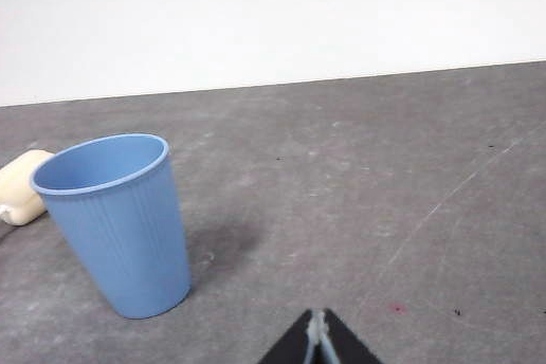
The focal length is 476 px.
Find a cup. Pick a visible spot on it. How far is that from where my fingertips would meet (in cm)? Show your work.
Where the fingertips would meet: pixel (317, 321), depth ≈ 13.4 cm
Cup: pixel (114, 223), depth ≈ 25.1 cm
Forward = object depth − fingertip depth = 25.1 − 13.4 = 11.7 cm
Right of the fingertips ≈ -10.7 cm
Down from the fingertips ≈ -2.9 cm
Total distance = √(forward² + right² + down²) = √(11.7² + (-10.7)² + (-2.9)²) = 16.1 cm
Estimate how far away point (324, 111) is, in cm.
62.2
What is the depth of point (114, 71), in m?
0.776
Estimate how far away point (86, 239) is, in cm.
25.4
